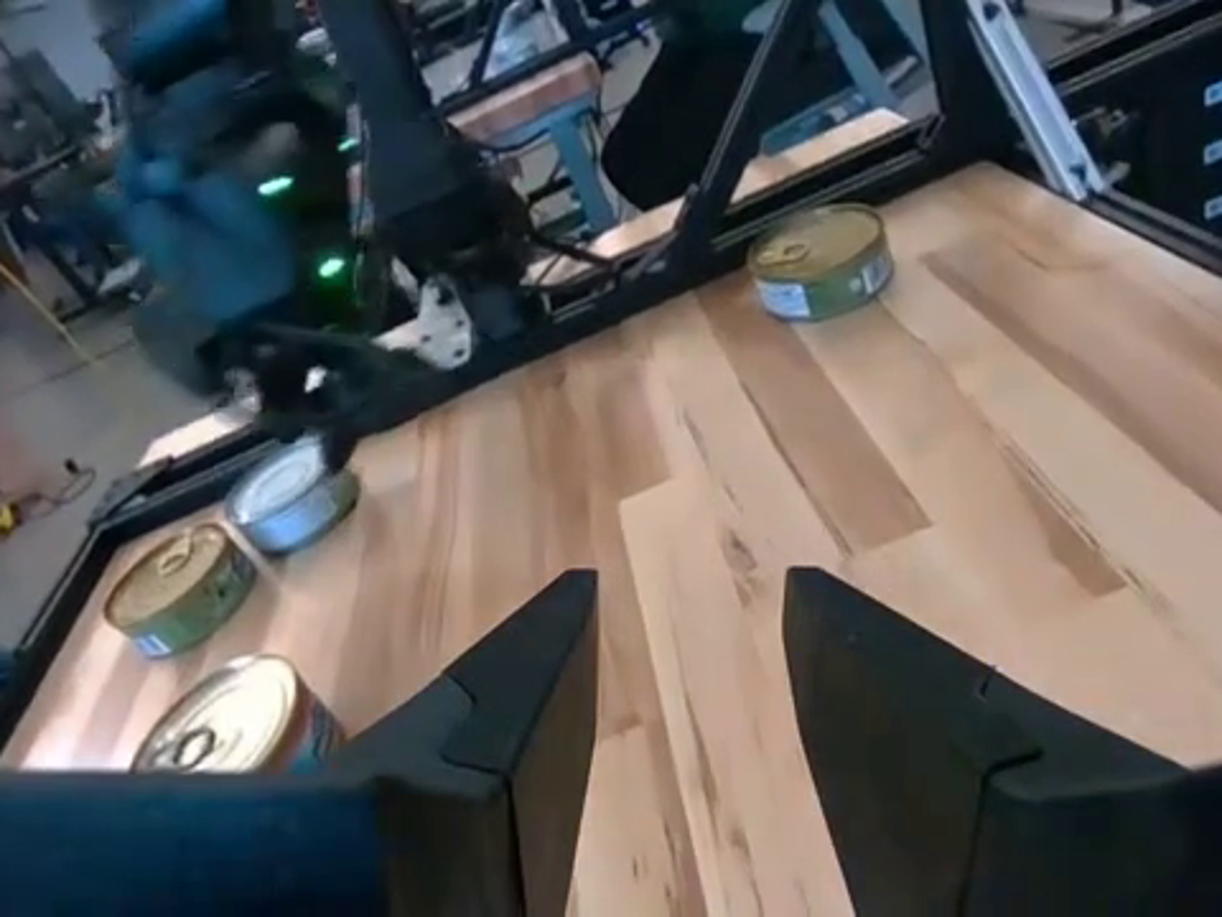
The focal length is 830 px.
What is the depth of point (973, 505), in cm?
34.9
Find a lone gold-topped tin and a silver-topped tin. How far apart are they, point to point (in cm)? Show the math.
Lone gold-topped tin: at (818, 263), depth: about 49.6 cm
Silver-topped tin: at (291, 497), depth: about 53.0 cm
Difference across the image: about 36.1 cm
Depth difference = 53.0 - 49.6 = 3.4 cm
Straight-line distance = sqrt(difference across the image^2 + depth difference^2) = sqrt(36.1^2 + 3.4^2) = 36.3 cm
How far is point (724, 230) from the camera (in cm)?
62.1
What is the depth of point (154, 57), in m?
0.342
